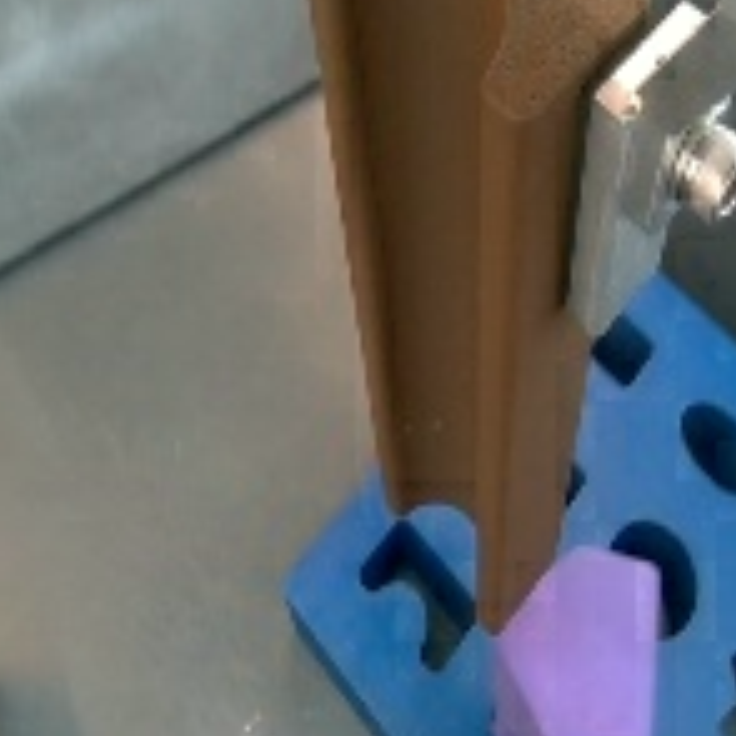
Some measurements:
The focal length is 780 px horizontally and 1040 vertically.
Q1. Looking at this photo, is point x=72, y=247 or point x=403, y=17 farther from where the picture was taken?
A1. point x=72, y=247

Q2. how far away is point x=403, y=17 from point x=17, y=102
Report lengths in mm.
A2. 429 millimeters

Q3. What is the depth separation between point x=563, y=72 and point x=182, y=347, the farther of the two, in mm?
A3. 374 millimeters

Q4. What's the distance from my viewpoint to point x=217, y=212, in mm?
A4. 509 millimeters

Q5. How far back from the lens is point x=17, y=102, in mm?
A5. 488 millimeters

